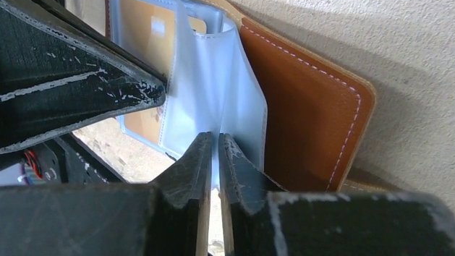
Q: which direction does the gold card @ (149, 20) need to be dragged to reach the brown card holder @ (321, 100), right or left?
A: Right.
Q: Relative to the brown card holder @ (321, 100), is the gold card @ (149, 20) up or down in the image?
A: Up.
